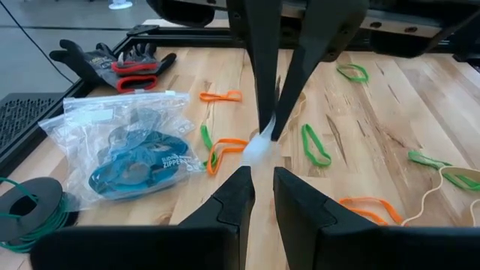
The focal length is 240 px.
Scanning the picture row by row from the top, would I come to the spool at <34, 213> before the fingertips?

no

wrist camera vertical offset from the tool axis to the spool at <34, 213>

94 mm down

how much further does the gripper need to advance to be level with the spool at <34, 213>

roughly 97 mm

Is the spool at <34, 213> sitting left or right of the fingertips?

left

